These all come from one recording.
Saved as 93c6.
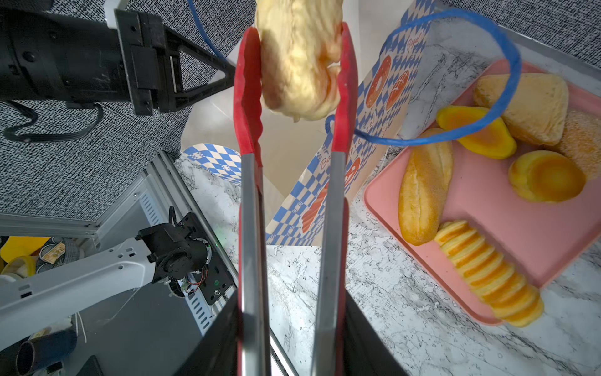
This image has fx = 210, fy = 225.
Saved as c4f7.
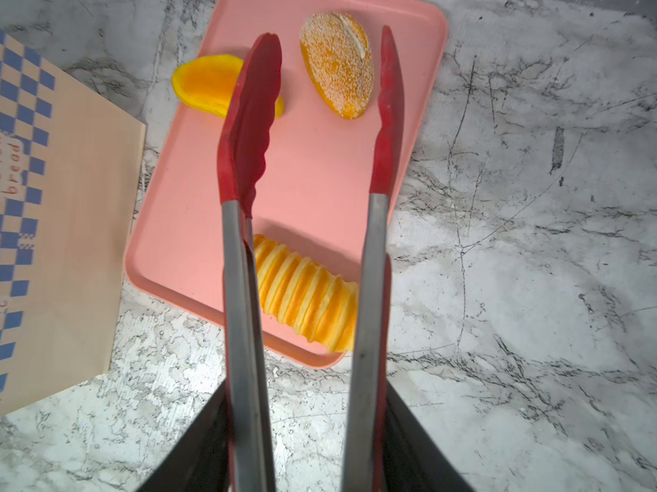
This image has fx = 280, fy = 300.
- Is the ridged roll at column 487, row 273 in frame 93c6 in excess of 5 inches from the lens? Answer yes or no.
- Yes
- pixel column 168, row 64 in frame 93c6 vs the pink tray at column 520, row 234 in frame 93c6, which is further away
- The pink tray at column 520, row 234 in frame 93c6
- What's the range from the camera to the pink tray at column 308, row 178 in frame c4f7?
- 11.9 inches
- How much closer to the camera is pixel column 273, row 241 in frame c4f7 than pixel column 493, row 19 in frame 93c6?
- 6.7 inches
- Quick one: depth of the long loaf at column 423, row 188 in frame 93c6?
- 13.5 inches
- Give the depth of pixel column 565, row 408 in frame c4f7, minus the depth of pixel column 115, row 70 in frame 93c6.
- 4.5 inches
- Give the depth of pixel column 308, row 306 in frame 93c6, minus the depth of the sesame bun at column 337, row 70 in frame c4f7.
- 5.5 inches
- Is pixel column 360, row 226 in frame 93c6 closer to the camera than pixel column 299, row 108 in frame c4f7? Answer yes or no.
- No
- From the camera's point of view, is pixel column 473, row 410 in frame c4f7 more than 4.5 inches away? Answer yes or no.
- Yes
